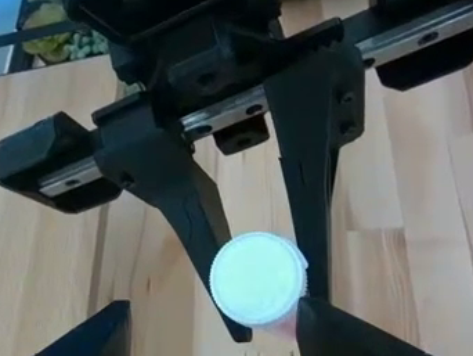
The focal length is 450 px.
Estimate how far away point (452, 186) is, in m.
0.366
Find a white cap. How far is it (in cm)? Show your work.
Position in the image: (257, 277)
Edge pixels: (244, 324), (273, 235)
Span in the image = √((273 - 244)² + (324 - 235)²) = 94 px
True span ≈ 2.7 cm
Distance from the camera = focal length · true span / span in the image = 450 · 2.7 / 94 = 12.9 cm
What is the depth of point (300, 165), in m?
0.143
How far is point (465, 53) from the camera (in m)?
0.161
